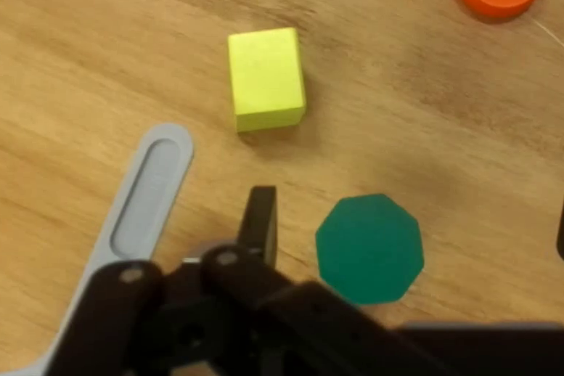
In the image, is the green block seen at (x=369, y=238) up or down from the yellow block seen at (x=266, y=67)? -> down
Given that the green block seen at (x=369, y=238) won't move, must the yellow block seen at (x=266, y=67) go left or right to reach it? -> right
Based on the photo, is the green block seen at (x=369, y=238) narrow enough to grip with fingers that open to 0.059 meters? (yes/no) -> yes
